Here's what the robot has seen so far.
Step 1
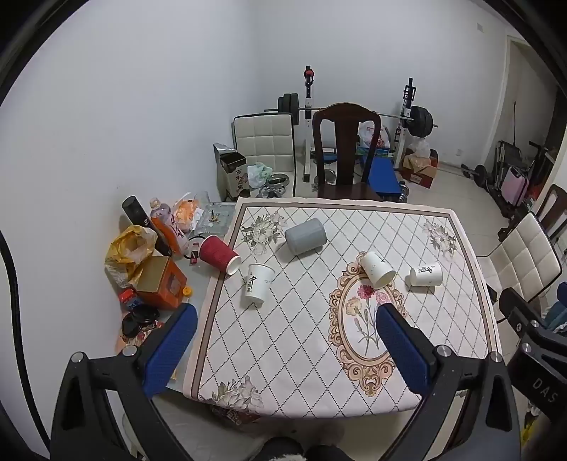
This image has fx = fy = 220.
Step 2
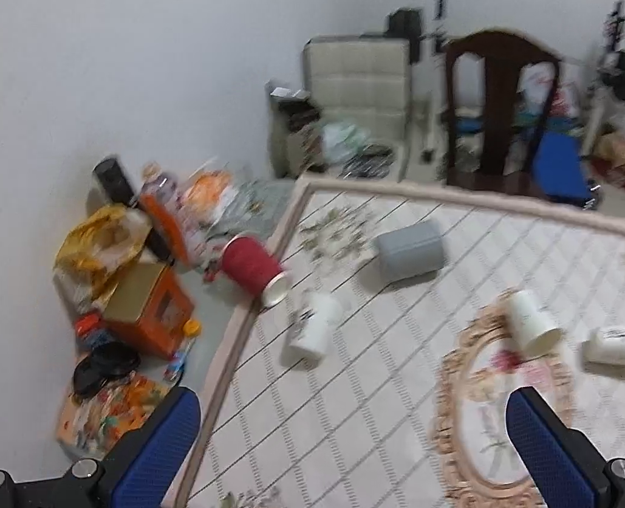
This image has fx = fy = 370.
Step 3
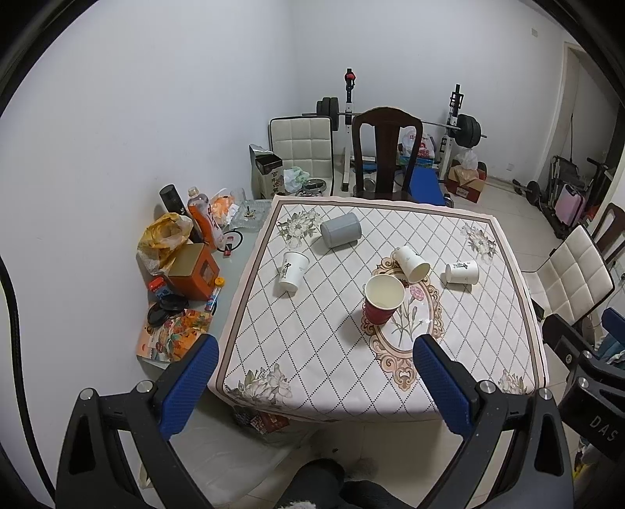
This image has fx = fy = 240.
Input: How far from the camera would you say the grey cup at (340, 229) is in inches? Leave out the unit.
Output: 26.1
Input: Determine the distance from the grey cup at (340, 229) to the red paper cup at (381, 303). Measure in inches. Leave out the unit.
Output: 10.3
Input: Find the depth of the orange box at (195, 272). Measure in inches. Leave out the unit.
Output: 22.1
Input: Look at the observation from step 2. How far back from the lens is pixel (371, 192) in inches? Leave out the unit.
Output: 30.6
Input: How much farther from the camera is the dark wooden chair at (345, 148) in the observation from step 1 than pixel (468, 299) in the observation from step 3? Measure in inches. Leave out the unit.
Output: 24.6
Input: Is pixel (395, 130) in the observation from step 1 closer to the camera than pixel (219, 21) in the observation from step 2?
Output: no
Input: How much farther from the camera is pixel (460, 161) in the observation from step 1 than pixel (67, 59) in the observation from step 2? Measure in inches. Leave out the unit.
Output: 63.7
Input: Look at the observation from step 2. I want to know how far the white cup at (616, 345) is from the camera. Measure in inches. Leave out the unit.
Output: 16.0
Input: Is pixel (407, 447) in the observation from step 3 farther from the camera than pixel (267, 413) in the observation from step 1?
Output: yes
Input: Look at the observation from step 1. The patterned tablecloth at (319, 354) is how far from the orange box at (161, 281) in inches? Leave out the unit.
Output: 16.9
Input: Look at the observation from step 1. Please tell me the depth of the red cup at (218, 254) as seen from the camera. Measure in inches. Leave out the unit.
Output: 23.1
